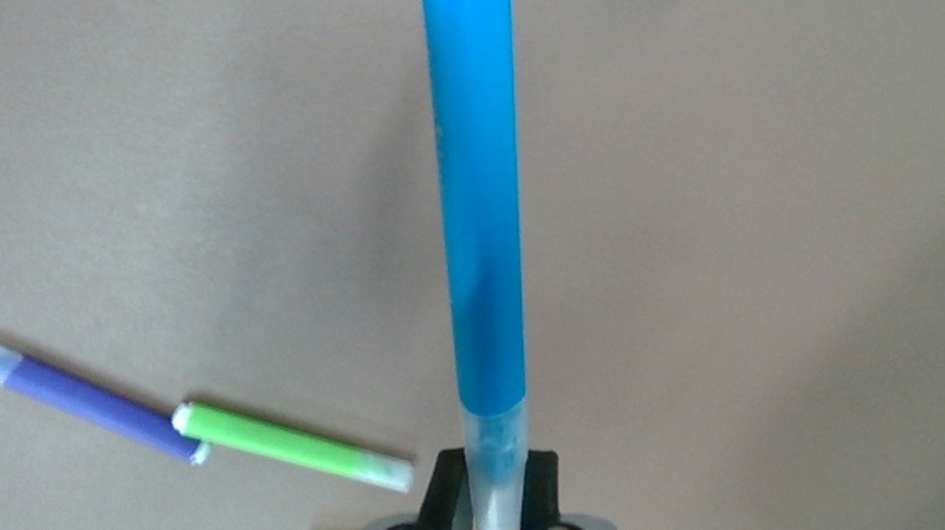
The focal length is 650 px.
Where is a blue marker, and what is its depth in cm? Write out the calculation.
Position in the image: (475, 198)
Endpoints: (444, 219), (521, 216)
Size in the image = √((521 − 444)² + (219 − 216)²) = 77 px
Real size ≈ 1.3 cm
Depth = focal length × real size ÷ size in the image = 650 × 1.3 ÷ 77 = 11.0 cm
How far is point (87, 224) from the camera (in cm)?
28.3
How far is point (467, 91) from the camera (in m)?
0.10
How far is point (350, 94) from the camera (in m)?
0.28
